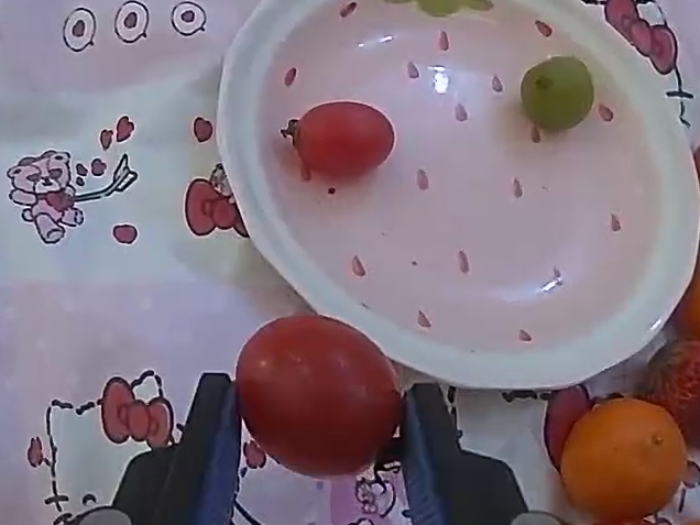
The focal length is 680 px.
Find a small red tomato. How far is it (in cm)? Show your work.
Pixel: (315, 389)
Endpoints: (247, 343), (384, 446)
Size in the image = √((384 - 247)² + (446 - 343)²) = 171 px
True size ≈ 3.1 cm
Distance = focal length × true size / size in the image = 680 × 3.1 / 171 = 12.3 cm
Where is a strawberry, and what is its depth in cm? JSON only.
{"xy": [682, 379], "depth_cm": 21.1}
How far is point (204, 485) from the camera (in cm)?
8.7
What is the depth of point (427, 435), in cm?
10.0
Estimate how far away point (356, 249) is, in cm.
24.4
